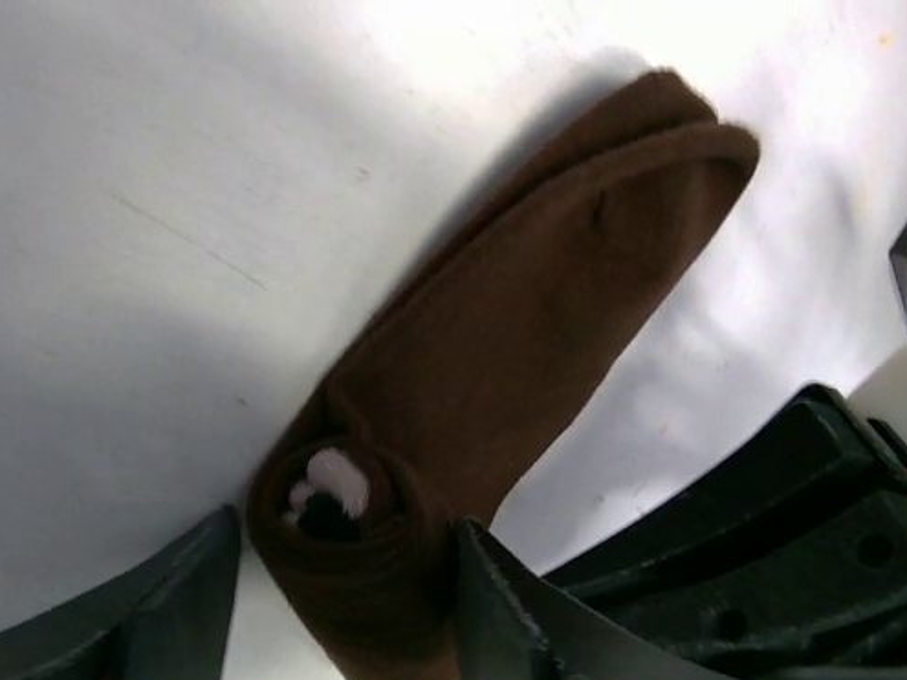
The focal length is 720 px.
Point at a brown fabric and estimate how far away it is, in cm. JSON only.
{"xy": [486, 356], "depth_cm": 17.4}
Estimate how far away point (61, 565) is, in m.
0.131
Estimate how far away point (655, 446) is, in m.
0.276
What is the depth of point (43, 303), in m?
0.108
